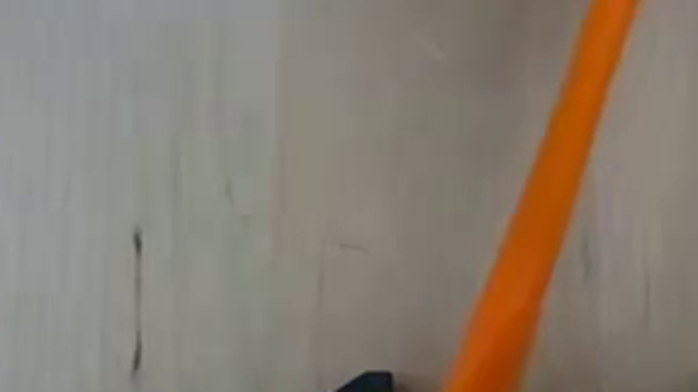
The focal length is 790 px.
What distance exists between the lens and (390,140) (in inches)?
4.26

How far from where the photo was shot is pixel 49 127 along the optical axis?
11.5cm

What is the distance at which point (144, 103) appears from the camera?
11.4cm

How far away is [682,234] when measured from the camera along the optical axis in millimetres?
100

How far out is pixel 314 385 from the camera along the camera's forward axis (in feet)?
0.335

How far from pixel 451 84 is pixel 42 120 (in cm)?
5.5

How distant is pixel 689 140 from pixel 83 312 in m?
0.084

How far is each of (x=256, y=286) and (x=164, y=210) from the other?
16 mm

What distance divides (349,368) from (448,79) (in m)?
0.041

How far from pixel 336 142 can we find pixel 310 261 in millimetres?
17

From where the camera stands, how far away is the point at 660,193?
0.335 feet

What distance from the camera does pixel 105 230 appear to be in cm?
11.0

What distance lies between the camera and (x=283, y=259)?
106mm

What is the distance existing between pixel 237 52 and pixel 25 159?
3.1 cm

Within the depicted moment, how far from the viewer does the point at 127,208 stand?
11.1 centimetres

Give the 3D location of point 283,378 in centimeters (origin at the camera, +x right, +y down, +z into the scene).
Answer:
(-0.8, 2.4, 10.3)

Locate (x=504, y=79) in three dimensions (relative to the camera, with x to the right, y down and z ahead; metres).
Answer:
(0.022, -0.016, 0.108)

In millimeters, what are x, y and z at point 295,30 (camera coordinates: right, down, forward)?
(-7, -22, 113)
